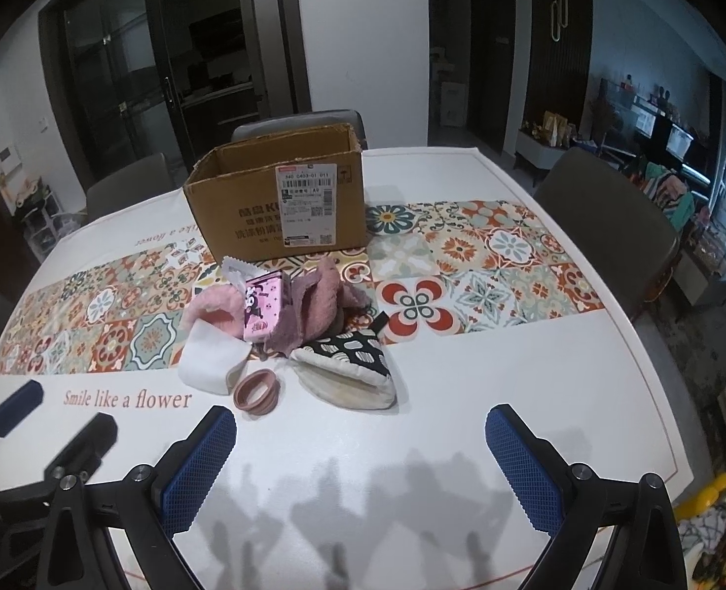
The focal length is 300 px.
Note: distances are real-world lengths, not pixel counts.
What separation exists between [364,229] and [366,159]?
1.175 feet

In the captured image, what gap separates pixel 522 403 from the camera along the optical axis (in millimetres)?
266

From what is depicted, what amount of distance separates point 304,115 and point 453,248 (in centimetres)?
57.5

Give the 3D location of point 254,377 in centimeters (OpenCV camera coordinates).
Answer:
(-11.1, 8.3, 28.9)

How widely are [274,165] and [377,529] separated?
1.271 ft

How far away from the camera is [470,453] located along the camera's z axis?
0.24 meters

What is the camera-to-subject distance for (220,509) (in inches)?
8.12

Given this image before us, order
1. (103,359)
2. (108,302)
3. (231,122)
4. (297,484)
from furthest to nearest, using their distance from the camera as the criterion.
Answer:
(231,122) > (108,302) > (103,359) > (297,484)

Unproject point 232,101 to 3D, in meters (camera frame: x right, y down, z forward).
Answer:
(-1.401, -2.140, 2.601)

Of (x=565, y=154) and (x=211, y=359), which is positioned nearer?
(x=211, y=359)

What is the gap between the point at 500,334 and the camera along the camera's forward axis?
325mm

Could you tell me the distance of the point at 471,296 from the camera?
1.201 feet

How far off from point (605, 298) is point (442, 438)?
33.3 centimetres

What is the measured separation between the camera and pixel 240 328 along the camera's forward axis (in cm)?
32.4

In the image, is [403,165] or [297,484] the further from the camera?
[403,165]

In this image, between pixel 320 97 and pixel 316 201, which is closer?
pixel 316 201

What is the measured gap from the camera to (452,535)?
0.19 meters

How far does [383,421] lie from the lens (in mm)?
266

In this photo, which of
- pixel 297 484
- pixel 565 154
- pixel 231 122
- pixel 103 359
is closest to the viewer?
pixel 297 484

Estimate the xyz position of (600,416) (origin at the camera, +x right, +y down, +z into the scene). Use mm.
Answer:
(266, 128, 241)

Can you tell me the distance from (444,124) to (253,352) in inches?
144.13

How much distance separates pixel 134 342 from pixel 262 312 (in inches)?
9.14

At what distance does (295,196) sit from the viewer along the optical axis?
0.36 metres
